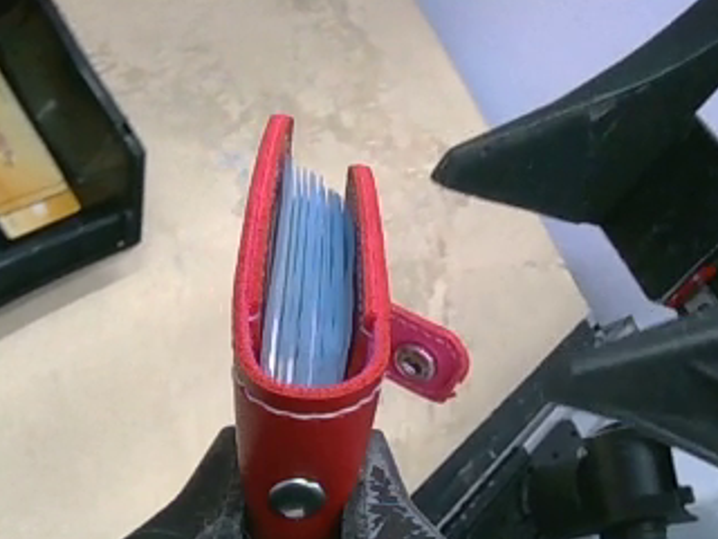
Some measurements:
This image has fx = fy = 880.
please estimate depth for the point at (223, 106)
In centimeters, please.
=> 67.4 cm.
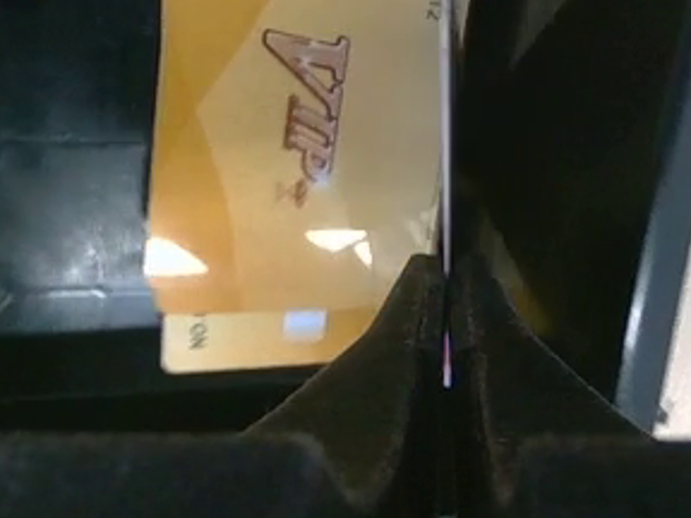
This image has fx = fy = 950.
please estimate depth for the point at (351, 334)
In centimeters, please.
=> 19.5 cm.
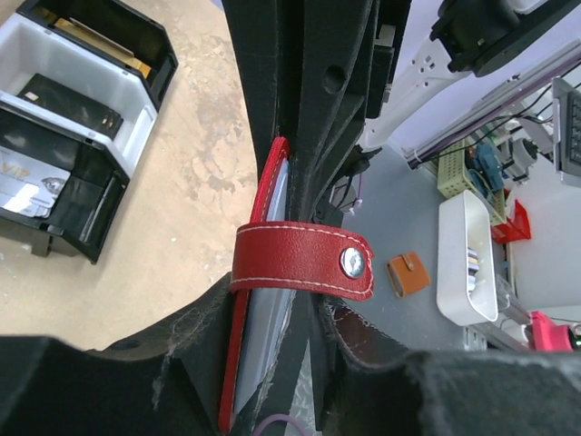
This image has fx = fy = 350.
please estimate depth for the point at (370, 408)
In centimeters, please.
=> 5.3 cm.
